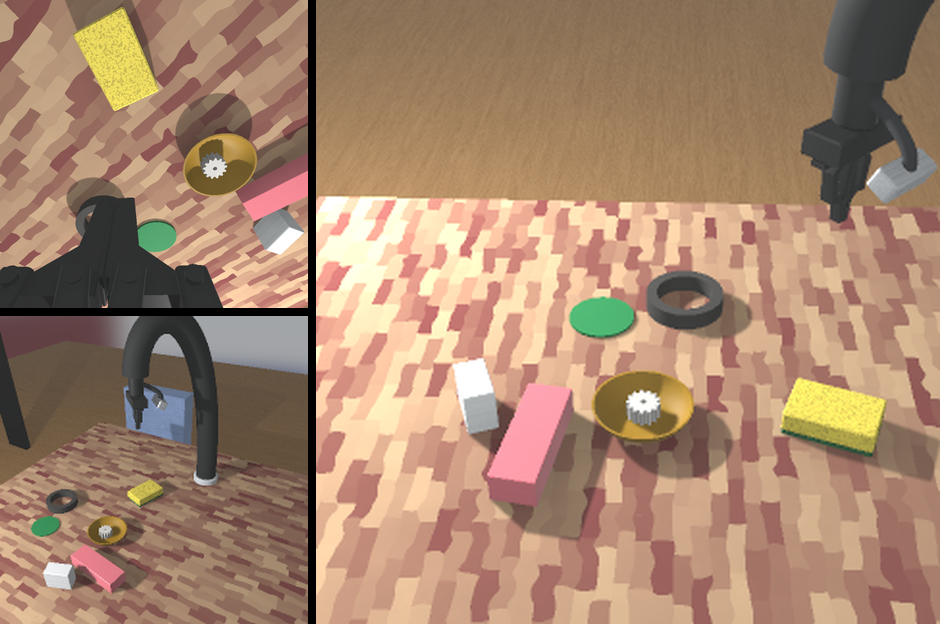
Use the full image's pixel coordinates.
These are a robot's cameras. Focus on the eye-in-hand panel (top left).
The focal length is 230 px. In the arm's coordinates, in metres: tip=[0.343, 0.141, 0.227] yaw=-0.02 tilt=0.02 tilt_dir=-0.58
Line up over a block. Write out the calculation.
Block: pixel (289, 183)
Where the gripper would land: (132, 79)
Offset right in the picture ≈ 0.255 m
Offset up in the picture ≈ -0.168 m
Picture right, in the arm's axes = (cos(yaw), sin(yaw)) = (cos(-0.02), sin(-0.02)) = (1.000, -0.020)
Picture up, in the arm's axes = (-sin(yaw), cos(yaw)) = (0.020, 1.000)
Move = offset right · picture right + offset up · picture up = 0.255 · (1.000, -0.020) + (-0.168) · (0.020, 1.000) = (0.252, -0.173) m
New position = tip + move = (0.343, 0.141) + (0.252, -0.173) = (0.595, -0.032) m
Length of the move = √(0.252² + (-0.173)²) = 0.306 m
Lined up before moving (within 0.02 m)? 0.306 ≥ 0.02, so no
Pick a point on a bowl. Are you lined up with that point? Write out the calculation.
Bowl: pixel (234, 158)
Where the gripper would land: (132, 79)
Offset right in the picture ≈ 0.170 m
Offset up in the picture ≈ -0.136 m
Picture right, in the arm's axes = (cos(yaw), sin(yaw)) = (cos(-0.02), sin(-0.02)) = (1.000, -0.020)
Picture up, in the arm's axes = (-sin(yaw), cos(yaw)) = (0.020, 1.000)
Move = offset right · picture right + offset up · picture up = 0.170 · (1.000, -0.020) + (-0.136) · (0.020, 1.000) = (0.167, -0.139) m
New position = tip + move = (0.343, 0.141) + (0.167, -0.139) = (0.510, 0.002) m
Length of the move = √(0.167² + (-0.139)²) = 0.217 m
Lined up (within 0.02 m)? 0.217 ≥ 0.02, so no
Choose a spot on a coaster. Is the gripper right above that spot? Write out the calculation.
Coaster: pixel (157, 236)
Where the gripper would land: (132, 79)
Offset right in the picture ≈ 0.041 m
Offset up in the picture ≈ -0.320 m
Picture right, in the arm's axes = (cos(yaw), sin(yaw)) = (cos(-0.02), sin(-0.02)) = (1.000, -0.020)
Picture up, in the arm's axes = (-sin(yaw), cos(yaw)) = (0.020, 1.000)
Move = offset right · picture right + offset up · picture up = 0.041 · (1.000, -0.020) + (-0.320) · (0.020, 1.000) = (0.035, -0.321) m
New position = tip + move = (0.343, 0.141) + (0.035, -0.321) = (0.378, -0.180) m
Length of the move = √(0.035² + (-0.321)²) = 0.323 m
Lined up (within 0.02 m)? 0.323 ≥ 0.02, so no
